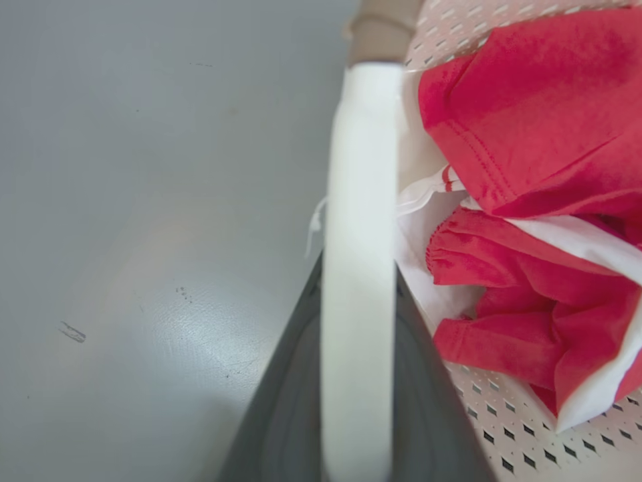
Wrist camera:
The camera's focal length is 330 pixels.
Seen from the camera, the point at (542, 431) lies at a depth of 159 mm.
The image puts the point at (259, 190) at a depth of 301 mm.
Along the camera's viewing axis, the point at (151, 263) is 302 mm out.
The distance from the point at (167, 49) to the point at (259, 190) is 135 mm.
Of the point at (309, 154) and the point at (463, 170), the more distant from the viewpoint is the point at (309, 154).
